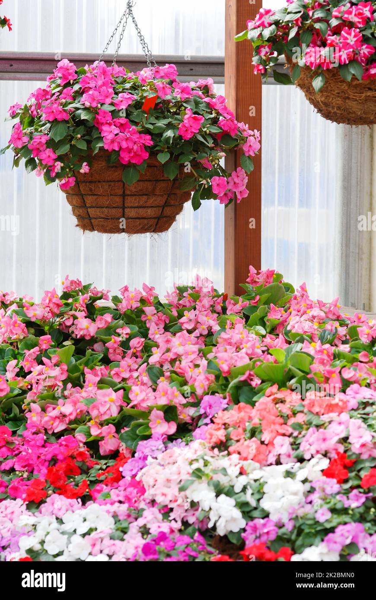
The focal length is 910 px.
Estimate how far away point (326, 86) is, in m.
1.861
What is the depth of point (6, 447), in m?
1.726
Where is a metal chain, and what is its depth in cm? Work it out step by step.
Position in the image: (113, 34)
Opposite edges: (98, 61), (127, 6)
Span in the image = √((127 − 98)² + (61 − 6)²) = 62 px
Real span ≈ 14.9 cm
Distance = focal length × real span ÷ span in the image = 910 × 14.9 ÷ 62 = 218.7 cm
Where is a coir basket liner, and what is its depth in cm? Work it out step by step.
Position in the image: (124, 199)
Opposite edges: (66, 197), (189, 199)
Span in the image = √((189 − 66)² + (199 − 197)²) = 123 px
Real span ≈ 27.6 cm
Distance = focal length × real span ÷ span in the image = 910 × 27.6 ÷ 123 = 204.2 cm
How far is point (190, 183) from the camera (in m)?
2.052
